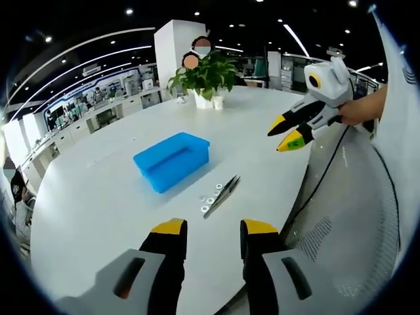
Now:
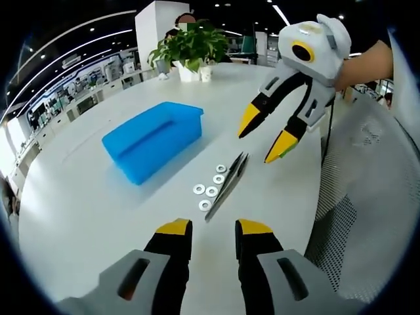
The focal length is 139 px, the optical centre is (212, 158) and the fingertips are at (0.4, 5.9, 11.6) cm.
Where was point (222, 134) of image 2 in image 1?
[224, 160]
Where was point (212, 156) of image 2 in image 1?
[214, 177]
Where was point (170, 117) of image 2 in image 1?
[185, 145]
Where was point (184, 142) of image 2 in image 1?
[194, 166]
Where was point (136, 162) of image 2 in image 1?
[160, 176]
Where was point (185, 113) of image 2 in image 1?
[196, 144]
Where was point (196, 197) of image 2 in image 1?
[199, 203]
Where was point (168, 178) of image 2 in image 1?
[182, 190]
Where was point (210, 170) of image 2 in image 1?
[211, 187]
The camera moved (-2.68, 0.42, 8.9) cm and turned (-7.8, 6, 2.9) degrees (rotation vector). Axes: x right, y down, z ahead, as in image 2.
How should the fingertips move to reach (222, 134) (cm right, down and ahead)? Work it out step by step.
In image 1: (224, 160)
Lens distortion: small
Corrected for the turn = (224, 160) rotated by (7.8, -6, -2.9) degrees = (209, 141)
Disparity in x = 209 − 222 = -13 px
Pixels from centre = 209 − 212 = -3 px
Depth = (focal length × move right − pixels from centre × move ahead) ÷ disparity = (139 × (-2.68) − (-3) × 8.9) ÷ (-13) = (-372.52 − (-26.7)) ÷ (-13) = -345.82 ÷ (-13) = 26.6 cm
Right of the camera = (x − centre x) × depth ÷ focal length = (222 − 212) × 26.6 ÷ 139 = 1.9 cm
Down from the camera = (y − centre y) × depth ÷ focal length = (134 − 158) × 26.6 ÷ 139 = -4.6 cm
Offset = (right, down, depth) − fingertips = (1.9, -4.6, 26.6) − (0.4, 5.9, 11.6) = (1.5, -10.5, 15.0) cm
Between the fingers? no
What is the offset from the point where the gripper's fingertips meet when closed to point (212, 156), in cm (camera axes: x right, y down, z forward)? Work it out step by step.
In image 1: (214, 177)
Lens distortion: small
Corrected for the turn = (214, 177) rotated by (7.8, -6, -2.9) degrees = (200, 158)
Disparity in x = 200 − 212 = -12 px
Pixels from centre = 200 − 212 = -12 px
Depth = (focal length × move right − pixels from centre × move ahead) ÷ disparity = (139 × (-2.68) − (-12) × 8.9) ÷ (-12) = (-372.52 − (-106.8)) ÷ (-12) = -265.72 ÷ (-12) = 22.1 cm
Right of the camera = (x − centre x) × depth ÷ focal length = (212 − 212) × 22.1 ÷ 139 = 0.0 cm
Down from the camera = (y − centre y) × depth ÷ focal length = (156 − 158) × 22.1 ÷ 139 = -0.3 cm
Offset = (right, down, depth) − fingertips = (0.0, -0.3, 22.1) − (0.4, 5.9, 11.6) = (-0.4, -6.2, 10.5) cm
Between the fingers? no
